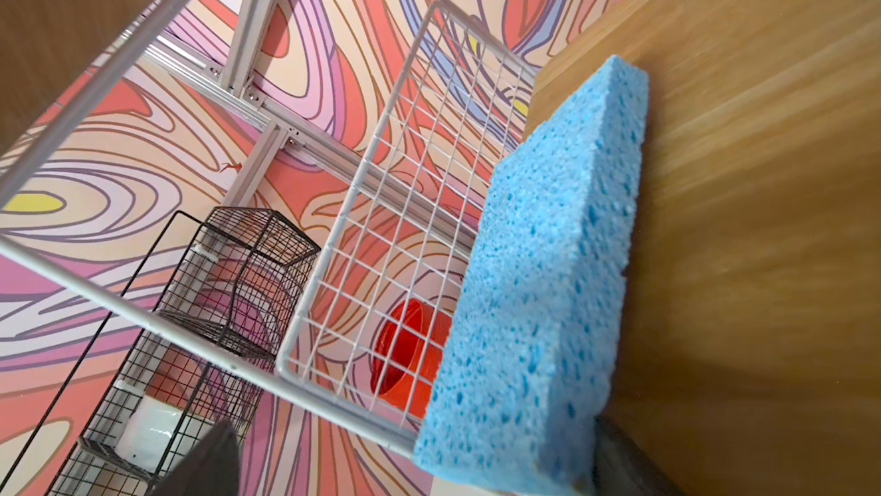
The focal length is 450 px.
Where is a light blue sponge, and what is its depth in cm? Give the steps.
Pixel: (545, 287)
Edges: (496, 489), (592, 75)
Apparent size = √((592 - 496)² + (489 - 75)²) = 425 px
Actual size ≈ 12.0 cm
Depth = focal length · actual size / apparent size = 450 · 12.0 / 425 = 12.7 cm
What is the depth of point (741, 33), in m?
0.13
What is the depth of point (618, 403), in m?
0.11
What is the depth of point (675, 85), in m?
0.14
